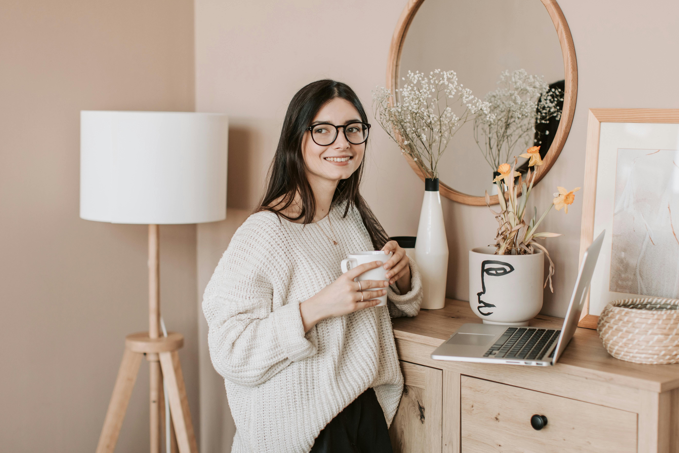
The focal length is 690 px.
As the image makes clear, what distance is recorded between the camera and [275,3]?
7.65ft

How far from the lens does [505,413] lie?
1419mm

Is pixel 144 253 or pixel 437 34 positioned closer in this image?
pixel 437 34

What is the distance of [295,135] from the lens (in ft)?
5.27

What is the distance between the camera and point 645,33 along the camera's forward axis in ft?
5.02

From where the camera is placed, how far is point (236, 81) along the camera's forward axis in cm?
247

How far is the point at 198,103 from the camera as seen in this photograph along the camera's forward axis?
2616 millimetres

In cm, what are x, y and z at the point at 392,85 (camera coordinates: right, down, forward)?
(16, -42, 201)

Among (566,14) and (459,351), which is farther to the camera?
(566,14)

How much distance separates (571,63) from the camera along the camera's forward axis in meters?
1.64

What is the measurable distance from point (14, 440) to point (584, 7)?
2061 millimetres

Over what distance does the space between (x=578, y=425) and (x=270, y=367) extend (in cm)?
63

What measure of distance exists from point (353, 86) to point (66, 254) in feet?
3.53

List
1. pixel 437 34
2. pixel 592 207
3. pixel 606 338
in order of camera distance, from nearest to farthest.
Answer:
pixel 606 338 < pixel 592 207 < pixel 437 34

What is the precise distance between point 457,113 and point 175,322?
4.44 ft

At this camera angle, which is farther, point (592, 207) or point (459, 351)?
point (592, 207)

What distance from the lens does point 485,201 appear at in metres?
1.83

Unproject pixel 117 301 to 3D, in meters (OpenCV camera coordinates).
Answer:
(-0.77, 0.26, 2.42)

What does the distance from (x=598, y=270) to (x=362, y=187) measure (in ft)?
2.69

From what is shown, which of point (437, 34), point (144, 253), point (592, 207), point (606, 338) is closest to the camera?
point (606, 338)

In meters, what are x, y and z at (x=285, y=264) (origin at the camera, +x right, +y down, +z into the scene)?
(-0.12, 0.08, 1.51)

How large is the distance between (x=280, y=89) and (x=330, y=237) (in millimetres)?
877

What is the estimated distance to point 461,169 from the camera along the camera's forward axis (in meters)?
1.89
